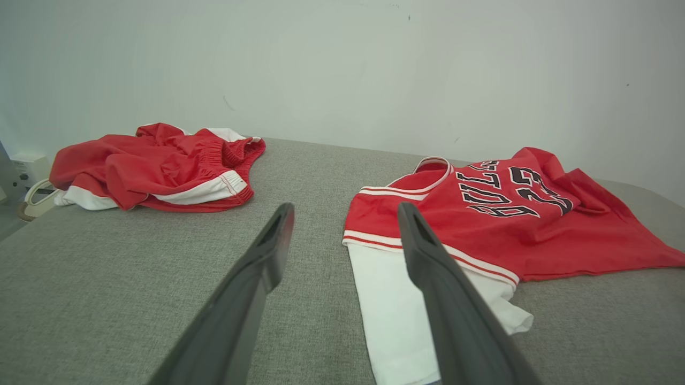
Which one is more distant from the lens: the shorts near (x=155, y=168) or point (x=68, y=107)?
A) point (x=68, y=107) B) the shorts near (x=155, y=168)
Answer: A
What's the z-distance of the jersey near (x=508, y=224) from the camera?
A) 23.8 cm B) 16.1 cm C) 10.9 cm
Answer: A
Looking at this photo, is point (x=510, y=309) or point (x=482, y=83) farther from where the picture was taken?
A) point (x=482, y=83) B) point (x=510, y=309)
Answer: A
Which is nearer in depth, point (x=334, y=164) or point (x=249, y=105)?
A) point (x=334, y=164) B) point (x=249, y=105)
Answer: A
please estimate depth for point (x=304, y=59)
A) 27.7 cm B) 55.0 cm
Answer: B
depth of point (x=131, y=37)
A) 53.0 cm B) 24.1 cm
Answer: A
